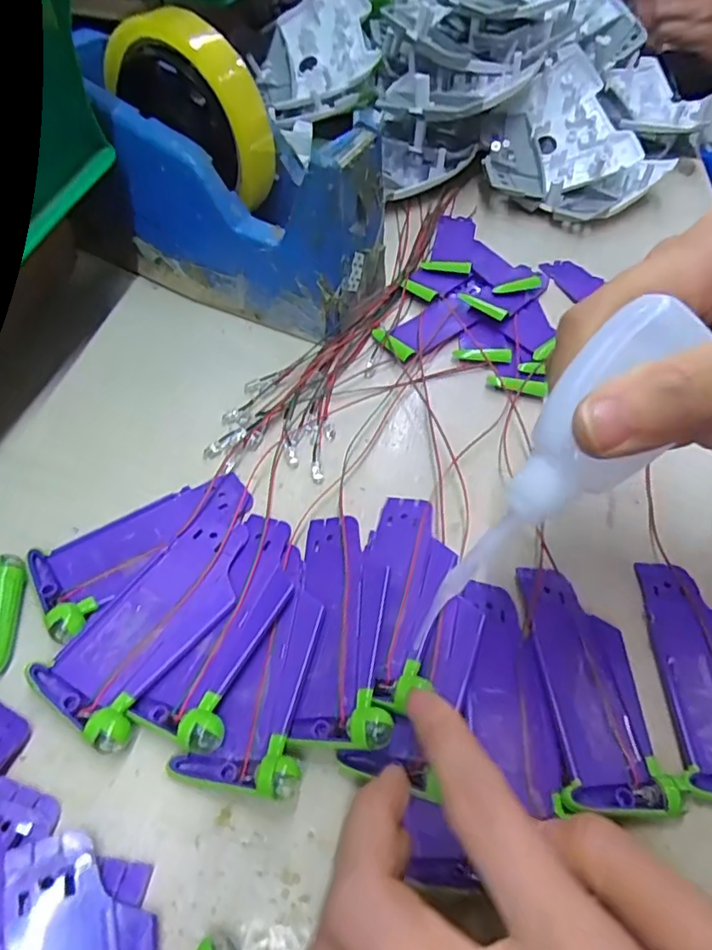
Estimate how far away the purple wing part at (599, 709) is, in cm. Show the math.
Edge pixels: (563, 576), (615, 818)
Actual size ≈ 9.3 cm
Size in the image = √((615 − 563)² + (818 − 576)²) = 248 px
Focal length ≈ 550 px
Depth = focal length × actual size / size in the image = 550 × 9.3 / 248 = 20.6 cm
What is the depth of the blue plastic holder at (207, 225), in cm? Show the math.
Edge pixels: (76, 30), (344, 326)
Actual size ≈ 21.8 cm
Size in the image = √((344 − 76)² + (326 − 30)²) = 399 px
Depth = focal length × actual size / size in the image = 550 × 21.8 / 399 = 30.1 cm
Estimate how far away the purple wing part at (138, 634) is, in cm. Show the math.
Edge pixels: (54, 706), (248, 531)
Actual size ≈ 9.8 cm
Size in the image = √((248 − 54)² + (706 − 531)²) = 261 px
Depth = focal length × actual size / size in the image = 550 × 9.8 / 261 = 20.7 cm
